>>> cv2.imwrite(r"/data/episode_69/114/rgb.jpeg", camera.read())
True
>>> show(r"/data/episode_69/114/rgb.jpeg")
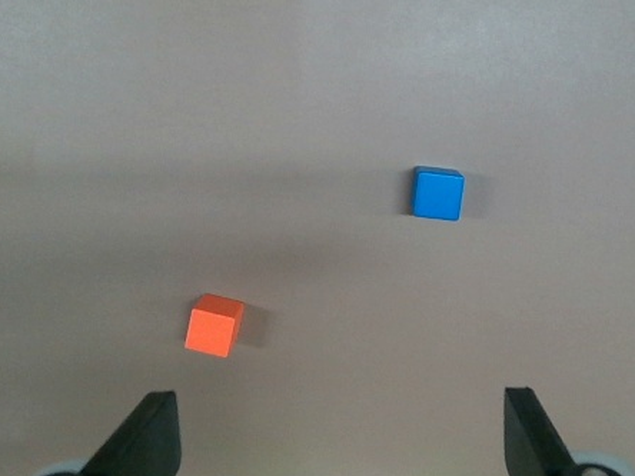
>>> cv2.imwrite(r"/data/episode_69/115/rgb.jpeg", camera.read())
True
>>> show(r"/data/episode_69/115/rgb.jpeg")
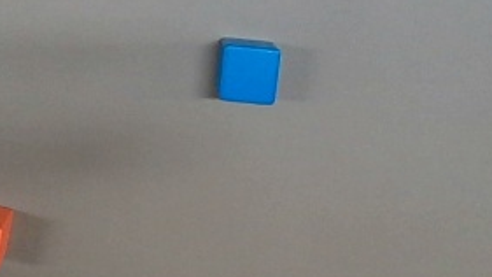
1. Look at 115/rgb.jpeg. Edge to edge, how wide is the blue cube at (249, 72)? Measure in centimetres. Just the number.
5.5
